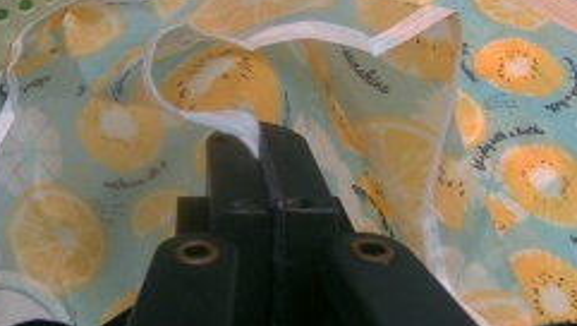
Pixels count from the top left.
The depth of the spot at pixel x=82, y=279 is 21.0 centimetres.
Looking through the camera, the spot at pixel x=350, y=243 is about 7.7 centimetres away.
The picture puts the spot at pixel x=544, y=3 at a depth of 40.3 centimetres.
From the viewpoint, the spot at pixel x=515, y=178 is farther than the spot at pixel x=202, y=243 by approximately 20.5 centimetres.
